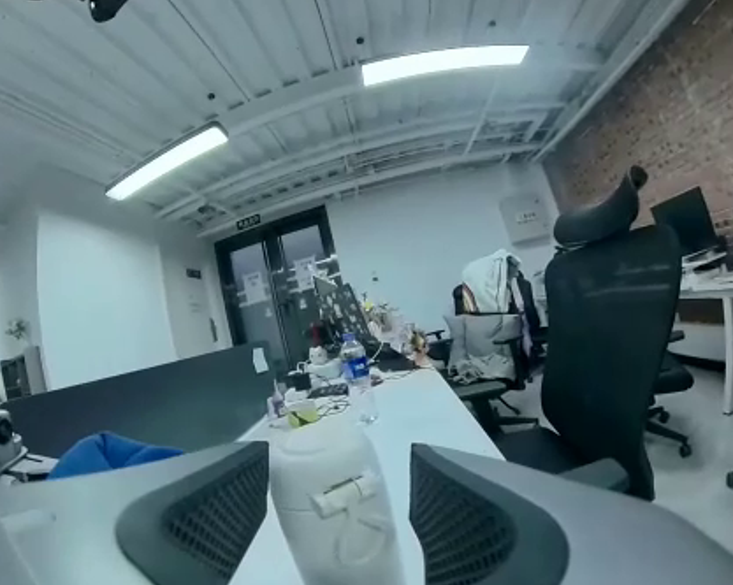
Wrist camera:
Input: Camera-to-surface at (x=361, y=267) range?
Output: 3.49 meters
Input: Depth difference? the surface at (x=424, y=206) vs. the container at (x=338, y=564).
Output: 3.33 meters
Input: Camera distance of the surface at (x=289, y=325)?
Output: 3.68 meters
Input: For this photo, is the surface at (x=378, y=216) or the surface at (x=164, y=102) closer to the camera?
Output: the surface at (x=164, y=102)
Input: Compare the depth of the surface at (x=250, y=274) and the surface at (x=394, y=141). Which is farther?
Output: the surface at (x=250, y=274)
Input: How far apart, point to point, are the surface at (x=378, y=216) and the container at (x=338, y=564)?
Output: 3.59 meters
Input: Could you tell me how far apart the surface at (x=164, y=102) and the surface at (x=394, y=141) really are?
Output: 2.10 meters
